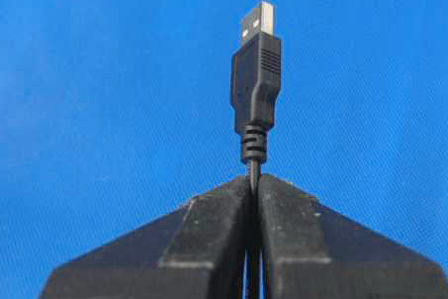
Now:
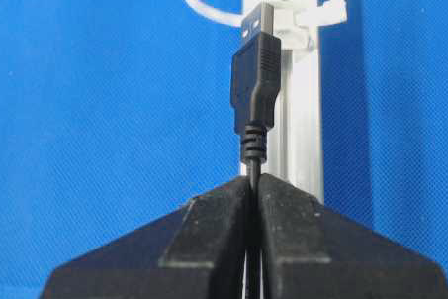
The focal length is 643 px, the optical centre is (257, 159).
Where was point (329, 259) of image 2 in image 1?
on the gripper
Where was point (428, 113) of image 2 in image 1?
out of view
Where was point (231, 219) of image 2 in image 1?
on the gripper
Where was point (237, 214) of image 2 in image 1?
on the gripper
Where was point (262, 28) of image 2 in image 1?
moved
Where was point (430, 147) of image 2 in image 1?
out of view
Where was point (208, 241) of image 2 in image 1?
on the gripper
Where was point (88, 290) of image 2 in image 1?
on the gripper
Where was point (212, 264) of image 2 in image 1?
on the gripper
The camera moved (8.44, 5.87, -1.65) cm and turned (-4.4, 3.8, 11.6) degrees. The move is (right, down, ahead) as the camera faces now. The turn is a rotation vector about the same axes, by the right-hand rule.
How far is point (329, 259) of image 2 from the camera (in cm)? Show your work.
Match in image 1: it moves with the camera, so can't triangulate
Depth by eye ≈ 9.8 cm
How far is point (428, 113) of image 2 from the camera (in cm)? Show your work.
Match in image 1: out of view, so can't triangulate
Depth by eye ≈ 26.3 cm
